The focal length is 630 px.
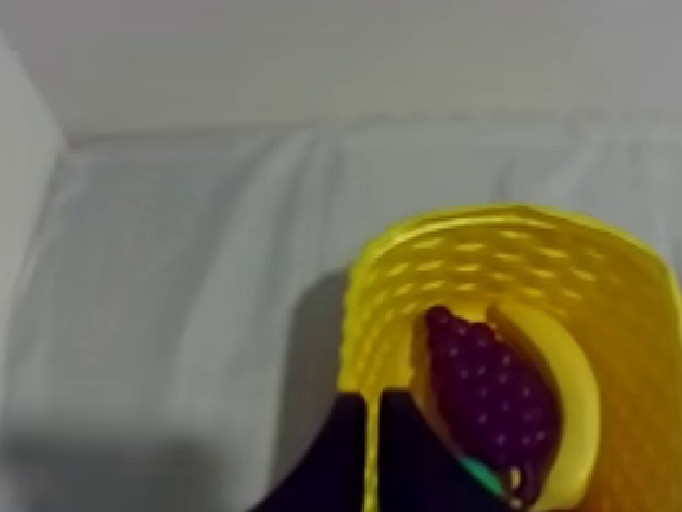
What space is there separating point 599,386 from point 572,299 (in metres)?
0.060

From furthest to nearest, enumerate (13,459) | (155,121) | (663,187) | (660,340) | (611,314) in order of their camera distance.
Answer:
(155,121)
(663,187)
(13,459)
(611,314)
(660,340)

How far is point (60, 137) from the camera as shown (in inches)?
21.88

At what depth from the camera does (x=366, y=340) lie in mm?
349

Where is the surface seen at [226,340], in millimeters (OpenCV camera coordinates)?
(-84, 62, 456)

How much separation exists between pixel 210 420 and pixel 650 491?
0.964 ft

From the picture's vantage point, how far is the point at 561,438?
363mm

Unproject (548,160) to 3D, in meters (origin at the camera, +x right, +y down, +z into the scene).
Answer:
(0.171, -0.080, 0.498)

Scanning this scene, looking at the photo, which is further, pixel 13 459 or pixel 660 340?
pixel 13 459

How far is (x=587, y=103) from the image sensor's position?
510mm

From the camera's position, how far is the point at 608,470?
0.349m

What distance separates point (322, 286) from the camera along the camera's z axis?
46.9cm

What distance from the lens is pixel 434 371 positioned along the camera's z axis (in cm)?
39.2

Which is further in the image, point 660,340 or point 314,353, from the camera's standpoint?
point 314,353

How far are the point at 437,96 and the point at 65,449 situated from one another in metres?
0.413

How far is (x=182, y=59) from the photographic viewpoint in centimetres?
48.4

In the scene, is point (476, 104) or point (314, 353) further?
point (476, 104)

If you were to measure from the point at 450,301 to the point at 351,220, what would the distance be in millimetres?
119

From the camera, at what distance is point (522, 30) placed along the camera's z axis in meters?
0.447

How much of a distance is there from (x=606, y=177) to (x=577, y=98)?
0.251 ft

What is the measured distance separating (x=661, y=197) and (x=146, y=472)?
1.489ft

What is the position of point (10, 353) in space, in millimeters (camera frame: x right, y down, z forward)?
(-274, 80, 466)

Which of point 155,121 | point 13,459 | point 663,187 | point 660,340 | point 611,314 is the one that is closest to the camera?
point 660,340
